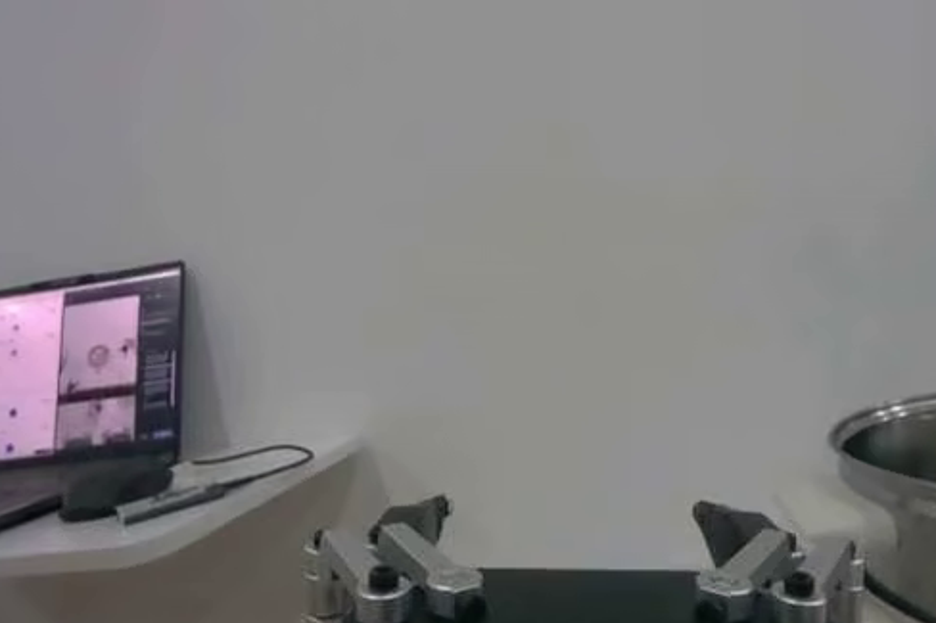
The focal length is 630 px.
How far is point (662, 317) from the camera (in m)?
0.720
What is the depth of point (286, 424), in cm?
81.6
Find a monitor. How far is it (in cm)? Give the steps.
Position in the image: (58, 359)
Edge pixels: (54, 282), (62, 457)
Apparent size = sqrt((62 - 54)^2 + (457 - 282)^2) = 175 px
Real size ≈ 23.9 cm
Depth = focal length * real size / apparent size = 630 * 23.9 / 175 = 86.0 cm
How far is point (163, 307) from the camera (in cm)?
81.6
